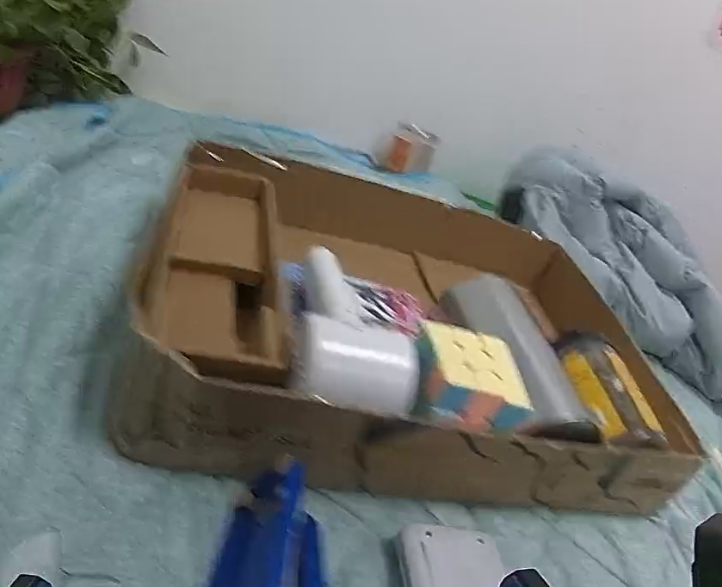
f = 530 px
Question: farther from camera: the point at (480, 122) than the pastel puzzle cube?
Answer: yes

Question: Is a shallow cardboard box visible?
Answer: yes

Question: Give the pixel coordinates of a bundled pale blue quilt.
Answer: (627, 263)

